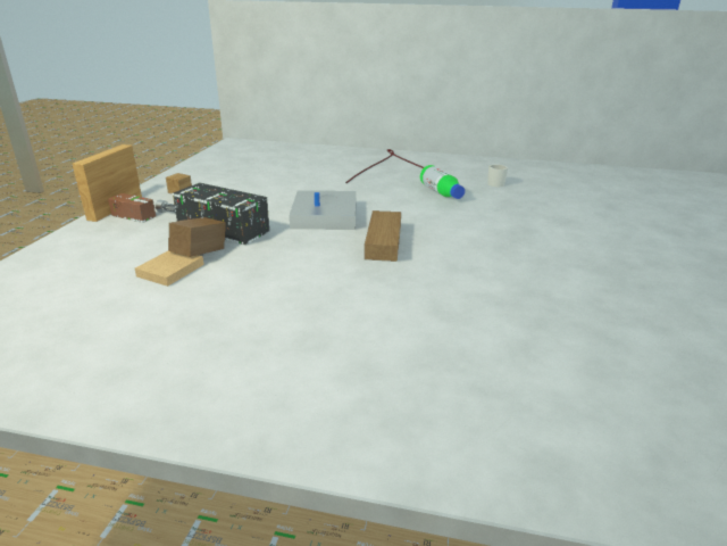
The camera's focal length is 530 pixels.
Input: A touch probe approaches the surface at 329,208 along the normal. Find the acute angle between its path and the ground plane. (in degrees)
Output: 90
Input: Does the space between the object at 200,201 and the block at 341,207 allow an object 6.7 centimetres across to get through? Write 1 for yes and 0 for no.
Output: 0
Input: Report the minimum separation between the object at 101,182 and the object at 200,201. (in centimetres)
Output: 16.3
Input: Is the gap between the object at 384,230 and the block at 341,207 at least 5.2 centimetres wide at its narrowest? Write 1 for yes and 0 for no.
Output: 0
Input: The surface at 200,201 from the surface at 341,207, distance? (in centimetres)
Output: 26.2
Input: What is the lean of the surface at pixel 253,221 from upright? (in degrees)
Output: 0
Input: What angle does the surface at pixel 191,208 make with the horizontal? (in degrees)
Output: 90
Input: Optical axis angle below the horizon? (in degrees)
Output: 28
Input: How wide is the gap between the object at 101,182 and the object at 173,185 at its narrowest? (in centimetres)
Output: 5.4
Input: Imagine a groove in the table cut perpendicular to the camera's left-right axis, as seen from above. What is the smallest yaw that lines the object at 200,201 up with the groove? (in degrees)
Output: 63
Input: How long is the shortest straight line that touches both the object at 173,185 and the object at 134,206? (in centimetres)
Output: 11.3
